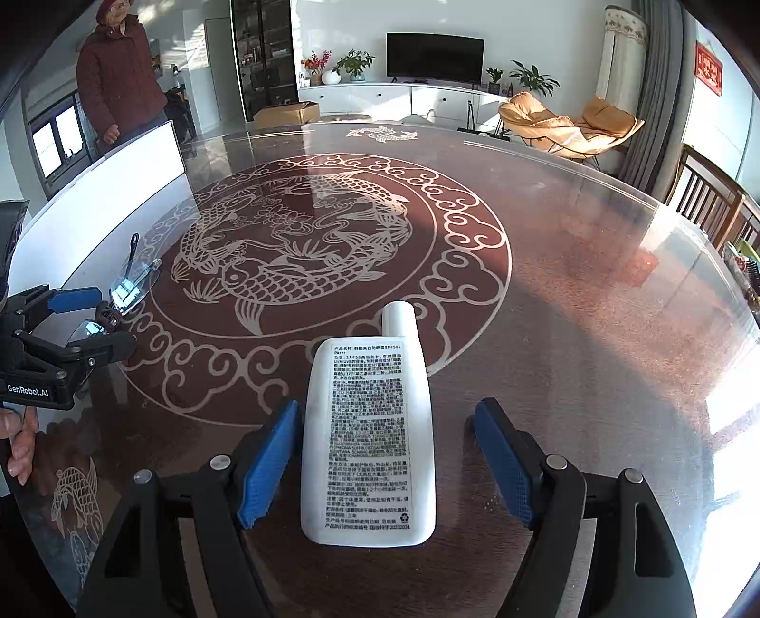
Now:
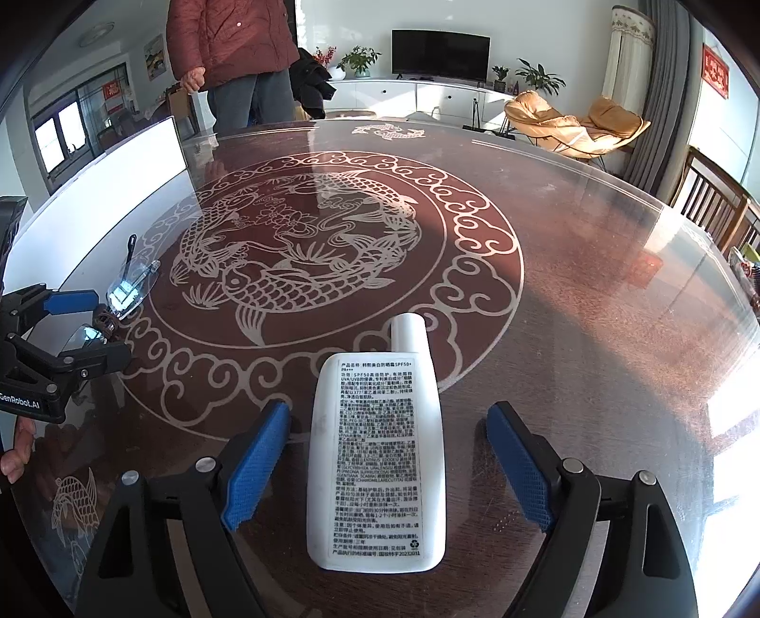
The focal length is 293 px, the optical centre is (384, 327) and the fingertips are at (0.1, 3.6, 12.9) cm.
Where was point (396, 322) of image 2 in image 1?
[387, 309]
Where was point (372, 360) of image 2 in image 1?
[363, 344]
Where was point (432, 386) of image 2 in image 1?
[421, 370]
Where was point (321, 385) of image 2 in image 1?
[315, 368]
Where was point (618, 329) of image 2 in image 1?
[606, 318]
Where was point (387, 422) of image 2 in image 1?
[378, 400]
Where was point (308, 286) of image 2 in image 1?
[304, 280]
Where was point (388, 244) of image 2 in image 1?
[380, 240]
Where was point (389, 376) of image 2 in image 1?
[379, 358]
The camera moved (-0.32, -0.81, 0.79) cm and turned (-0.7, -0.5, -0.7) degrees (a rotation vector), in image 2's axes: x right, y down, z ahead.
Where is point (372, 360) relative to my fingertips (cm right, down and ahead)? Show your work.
Same point in image 1: (363, 344)
Lens distortion: small
With the camera's turn undone = (363, 344) rotated by (0.7, 0.5, 0.7) degrees = (365, 340)
Disparity in y = 340 - 360 = -20 px
Pixels from centre = 340 - 327 = 13 px
Depth = (focal length * move down - pixels from centre * move ahead) / disparity = (293 * (-0.81) - 13 * 0.79) / (-20) = (-237.33 - 10.27) / (-20) = -247.6 / (-20) = 12.4 cm
Right of the camera = (x - centre x) * depth / focal length = (372 - 384) * 12.4 / 293 = -0.5 cm
Down from the camera = (y - centre y) * depth / focal length = (360 - 327) * 12.4 / 293 = 1.4 cm
Offset = (right, down, depth) - fingertips = (-0.5, 1.4, 12.4) - (0.1, 3.6, 12.9) = (-0.6, -2.2, -0.5) cm
Would closing now pinch that exact spot? no
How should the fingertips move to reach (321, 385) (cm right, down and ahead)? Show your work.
Same point in image 1: (315, 368)
Lens distortion: small
With the camera's turn undone = (315, 368) rotated by (0.7, 0.5, 0.7) degrees = (317, 363)
Disparity in y = 363 - 385 = -22 px
Pixels from centre = 363 - 327 = 36 px
Depth = (focal length * move down - pixels from centre * move ahead) / disparity = (293 * (-0.81) - 36 * 0.79) / (-22) = (-237.33 - 28.44) / (-22) = -265.77 / (-22) = 12.1 cm
Right of the camera = (x - centre x) * depth / focal length = (321 - 384) * 12.1 / 293 = -2.6 cm
Down from the camera = (y - centre y) * depth / focal length = (385 - 327) * 12.1 / 293 = 2.4 cm
Offset = (right, down, depth) - fingertips = (-2.6, 2.4, 12.1) - (0.1, 3.6, 12.9) = (-2.7, -1.2, -0.8) cm
Would closing now pinch that exact spot? maybe
